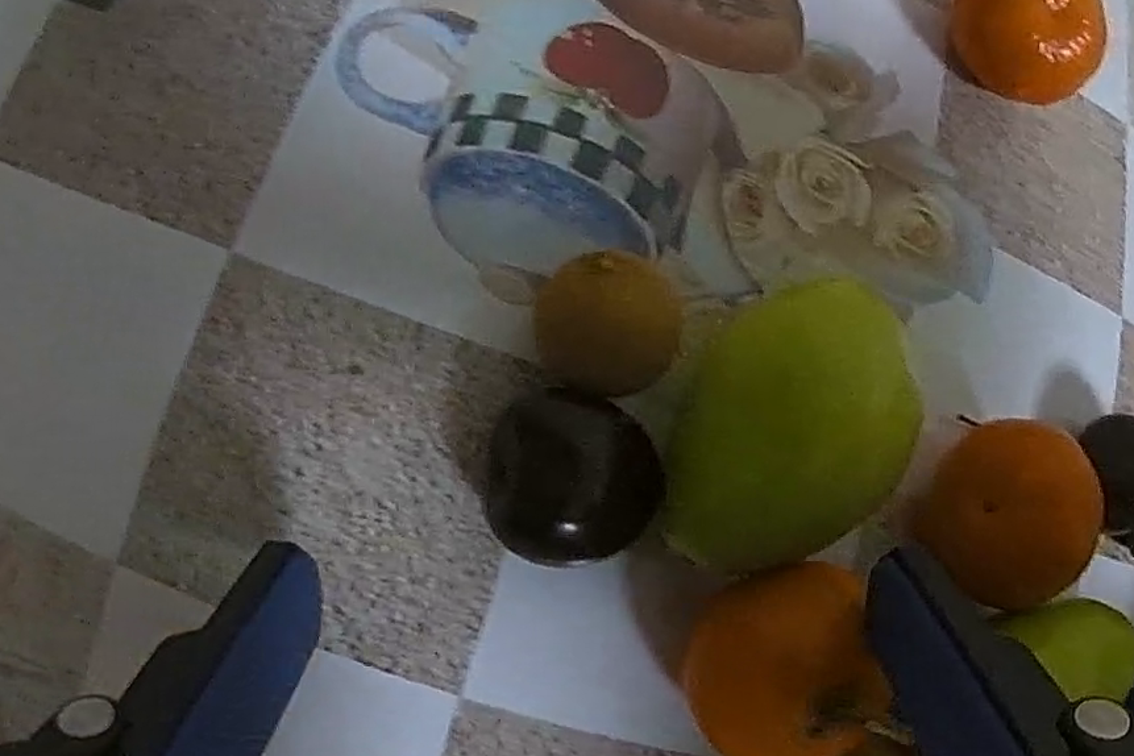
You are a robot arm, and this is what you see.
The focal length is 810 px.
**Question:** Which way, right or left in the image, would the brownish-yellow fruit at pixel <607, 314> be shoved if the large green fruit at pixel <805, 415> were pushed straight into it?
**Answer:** left

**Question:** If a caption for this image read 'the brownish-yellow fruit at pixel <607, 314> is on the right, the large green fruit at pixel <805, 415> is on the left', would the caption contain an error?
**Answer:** yes

